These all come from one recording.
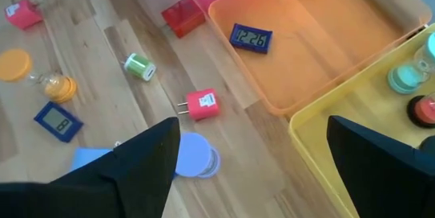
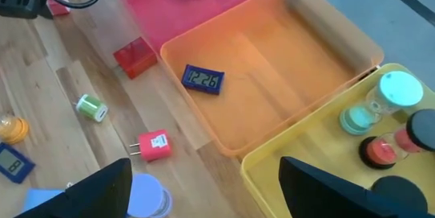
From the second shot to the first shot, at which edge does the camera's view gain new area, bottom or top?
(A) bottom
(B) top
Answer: A
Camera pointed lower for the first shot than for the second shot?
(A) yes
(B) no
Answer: A
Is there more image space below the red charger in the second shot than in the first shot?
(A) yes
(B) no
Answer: B
